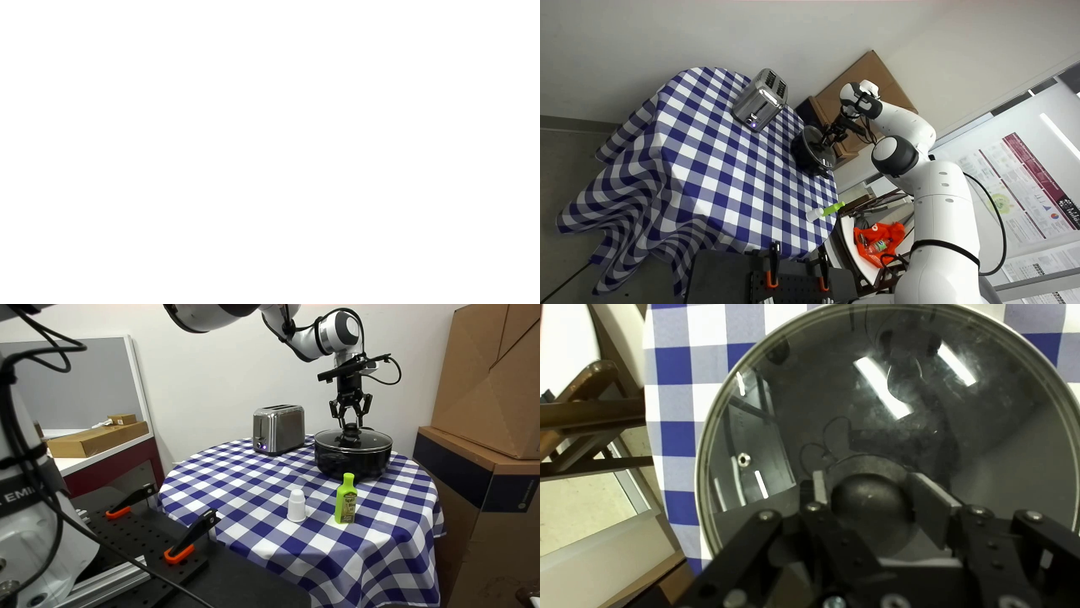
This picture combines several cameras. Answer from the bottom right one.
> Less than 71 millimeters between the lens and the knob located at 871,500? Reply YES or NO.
NO
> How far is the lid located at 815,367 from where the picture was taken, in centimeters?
20.6 centimeters
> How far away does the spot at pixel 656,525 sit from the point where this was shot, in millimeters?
1035 millimeters
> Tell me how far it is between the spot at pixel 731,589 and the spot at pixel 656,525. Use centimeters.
108.9 centimeters
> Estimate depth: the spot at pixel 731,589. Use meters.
0.084 meters
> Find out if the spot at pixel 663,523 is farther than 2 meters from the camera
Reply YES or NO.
NO
